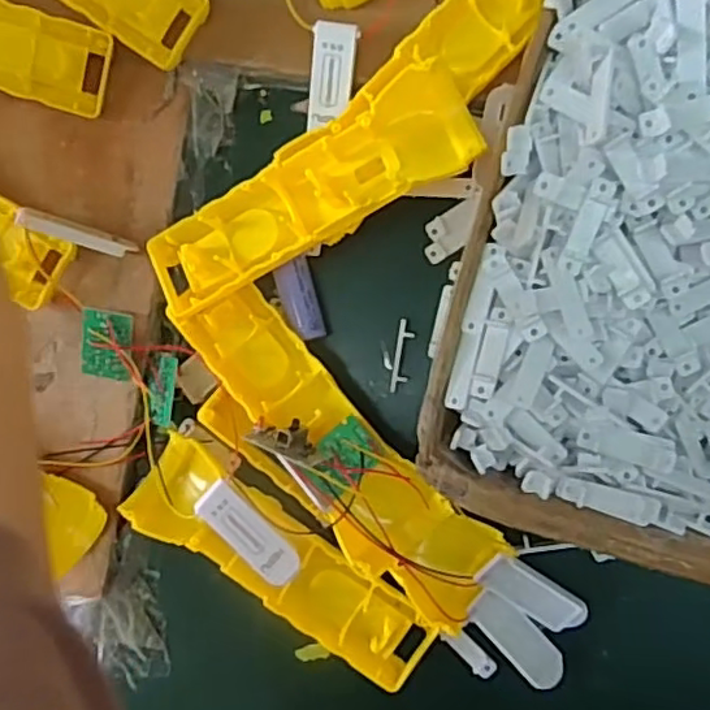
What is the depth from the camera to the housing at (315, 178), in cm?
34.1
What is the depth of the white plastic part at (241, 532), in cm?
34.9
